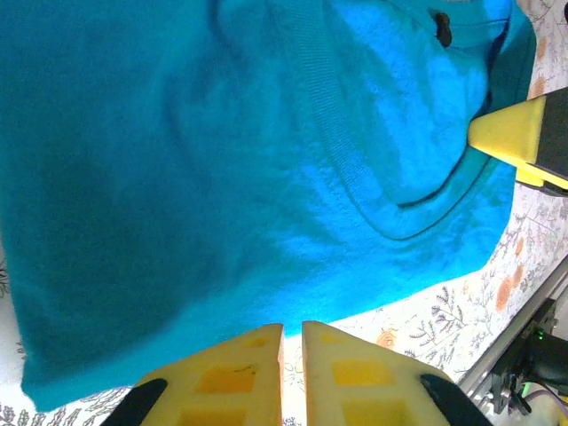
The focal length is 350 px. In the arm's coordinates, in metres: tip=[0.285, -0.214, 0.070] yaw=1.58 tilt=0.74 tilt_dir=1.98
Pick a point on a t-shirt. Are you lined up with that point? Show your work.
T-shirt: at (222, 160)
Going straight down, the gripper lands at: (221, 295)
Error right in the image ≈ 0.002 m
Error up in the image ≈ 0.048 m
Image right, in the arm's axes = (cos(yaw), sin(yaw)) = (cos(1.58), sin(1.58)) = (-0.009, 1.000)
Image up, in the arm's axes = (-sin(yaw), cos(yaw)) = (-1.000, -0.009)
Move = error right × image right + error up × image up = 0.002 × (-0.009, 1.000) + 0.048 × (-1.000, -0.009) = (-0.048, 0.002) m
New position = tip + move = (0.285, -0.214) + (-0.048, 0.002) = (0.237, -0.212) m
Distance to move = √((-0.048)² + 0.002²) = 0.048 m
Lined up (within 0.02 m)? 0.048 ≥ 0.02, so no
